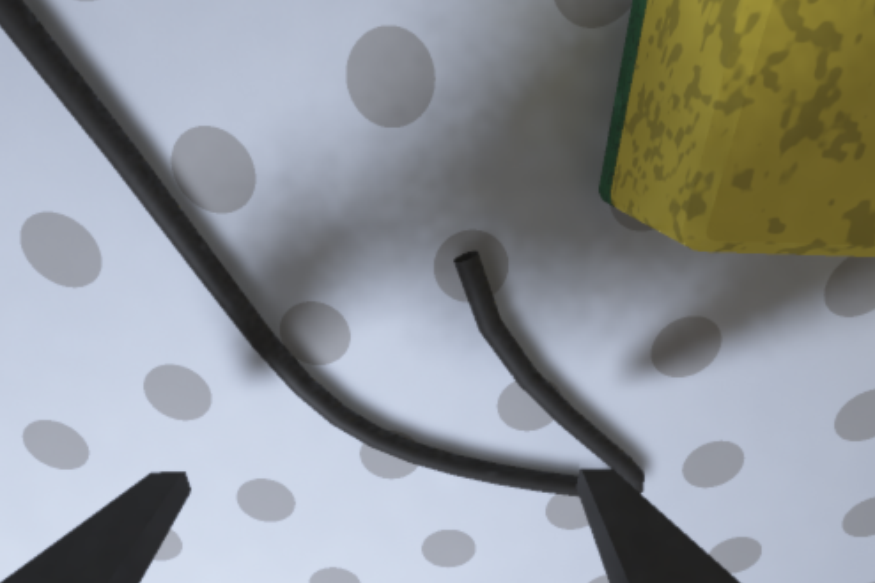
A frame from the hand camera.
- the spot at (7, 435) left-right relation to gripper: Left.
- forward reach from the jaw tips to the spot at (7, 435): 2.3 centimeters.
